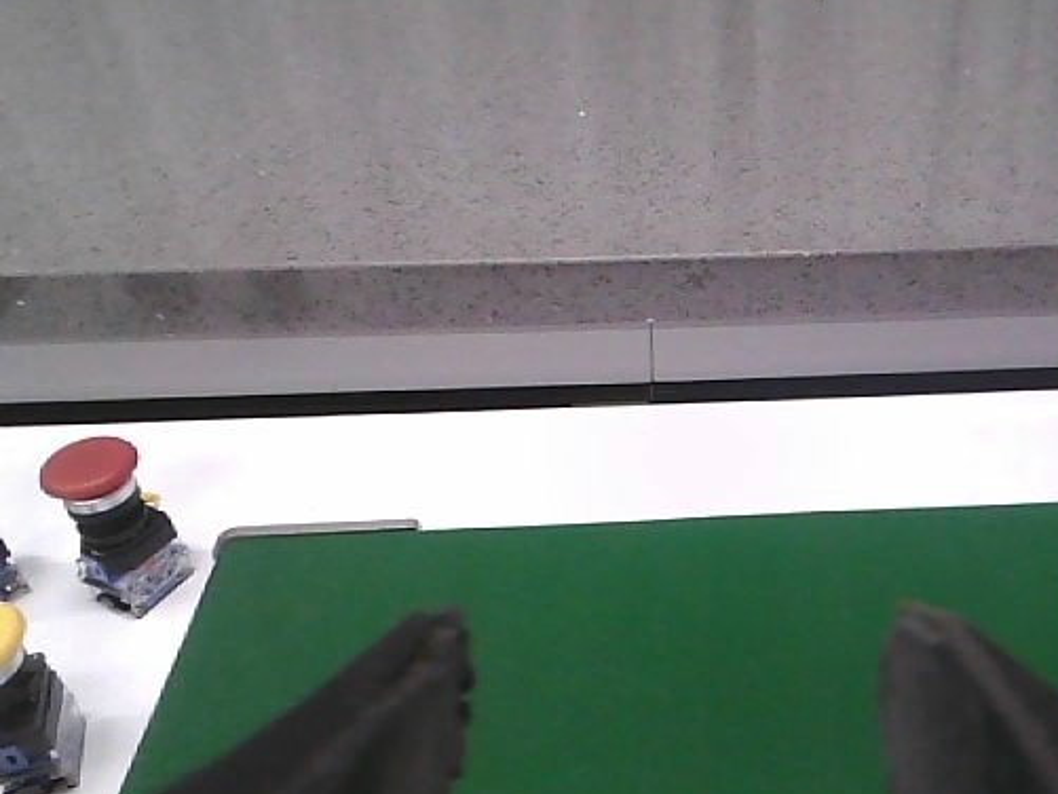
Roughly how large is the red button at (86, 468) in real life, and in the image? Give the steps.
Actual span ≈ 3.7 cm
Edges: (41, 468), (134, 468)
Span in the image = 134 - 41 = 93 px
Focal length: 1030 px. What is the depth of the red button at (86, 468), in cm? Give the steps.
Depth = focal length × actual span / span in the image = 1030 × 3.7 / 93 = 41.0 cm
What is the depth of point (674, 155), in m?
0.62
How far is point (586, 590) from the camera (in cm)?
38.6
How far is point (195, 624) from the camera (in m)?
0.38
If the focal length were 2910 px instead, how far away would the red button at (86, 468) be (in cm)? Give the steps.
Depth = focal length × actual span / span in the image = 2910 × 3.7 / 93 = 115.8 cm
